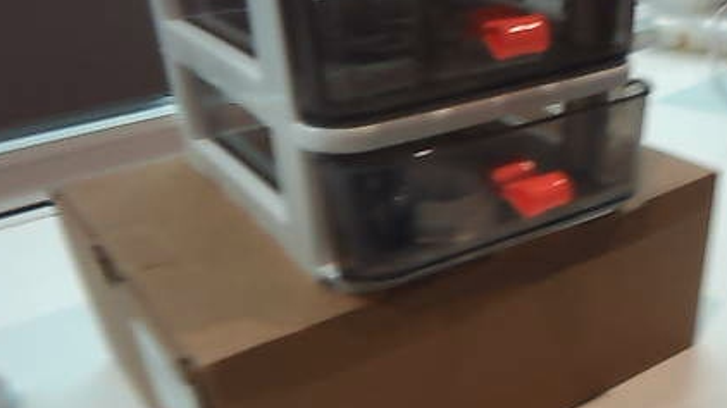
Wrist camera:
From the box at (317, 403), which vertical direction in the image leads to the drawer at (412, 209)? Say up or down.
up
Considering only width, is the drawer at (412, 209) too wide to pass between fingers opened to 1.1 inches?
yes
